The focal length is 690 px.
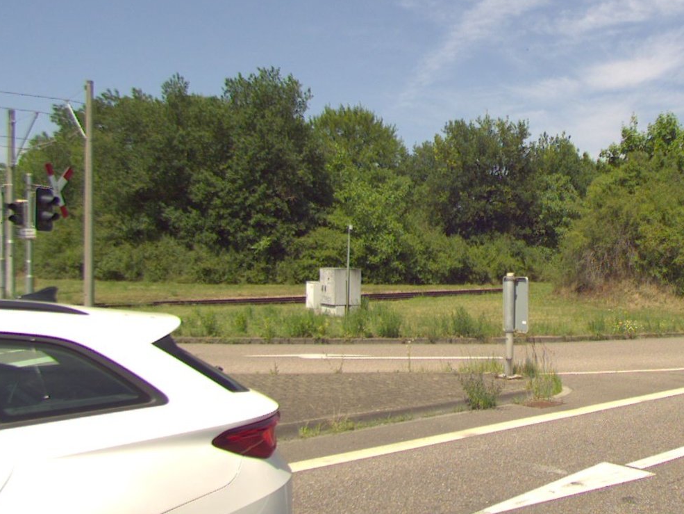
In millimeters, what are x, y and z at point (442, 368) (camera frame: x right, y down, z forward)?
(1522, 1639, 10344)

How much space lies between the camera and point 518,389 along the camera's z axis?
27.5ft

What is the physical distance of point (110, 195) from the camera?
4465 centimetres

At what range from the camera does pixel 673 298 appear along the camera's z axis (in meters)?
24.8

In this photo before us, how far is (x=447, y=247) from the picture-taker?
47.3 metres

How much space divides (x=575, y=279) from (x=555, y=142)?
3401 centimetres

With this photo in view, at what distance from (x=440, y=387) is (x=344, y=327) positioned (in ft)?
24.5

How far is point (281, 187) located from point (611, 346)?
31465 mm

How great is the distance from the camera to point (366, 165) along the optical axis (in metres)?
52.5

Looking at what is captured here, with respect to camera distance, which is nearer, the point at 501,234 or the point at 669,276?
the point at 669,276

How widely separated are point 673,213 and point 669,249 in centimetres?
150

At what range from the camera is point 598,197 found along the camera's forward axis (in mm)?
28946

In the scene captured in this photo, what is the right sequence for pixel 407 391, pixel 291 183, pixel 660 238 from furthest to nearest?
pixel 291 183 → pixel 660 238 → pixel 407 391

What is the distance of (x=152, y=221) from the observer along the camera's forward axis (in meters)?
44.6

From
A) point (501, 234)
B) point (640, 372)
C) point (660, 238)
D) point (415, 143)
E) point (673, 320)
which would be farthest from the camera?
point (415, 143)

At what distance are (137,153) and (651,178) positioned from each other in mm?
31991

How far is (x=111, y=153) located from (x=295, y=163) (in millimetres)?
11619

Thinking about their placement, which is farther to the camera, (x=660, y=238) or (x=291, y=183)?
(x=291, y=183)

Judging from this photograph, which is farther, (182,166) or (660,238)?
(182,166)

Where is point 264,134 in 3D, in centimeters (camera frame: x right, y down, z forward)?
(-460, -718, 4400)

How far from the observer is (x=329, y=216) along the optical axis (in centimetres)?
4567

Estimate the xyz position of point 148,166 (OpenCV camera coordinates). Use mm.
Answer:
(-11674, -5318, 45281)

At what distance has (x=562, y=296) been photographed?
92.6 feet
